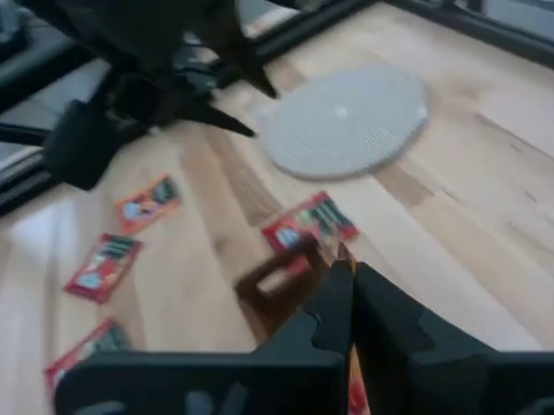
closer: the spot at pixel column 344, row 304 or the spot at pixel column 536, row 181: The spot at pixel column 344, row 304.
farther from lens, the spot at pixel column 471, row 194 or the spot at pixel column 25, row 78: The spot at pixel column 25, row 78.
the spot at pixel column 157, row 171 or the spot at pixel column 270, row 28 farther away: The spot at pixel column 270, row 28.
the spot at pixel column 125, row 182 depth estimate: 0.52 m.
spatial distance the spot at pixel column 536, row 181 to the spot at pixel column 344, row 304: 0.31 m.
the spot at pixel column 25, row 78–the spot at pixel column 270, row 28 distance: 0.54 m.
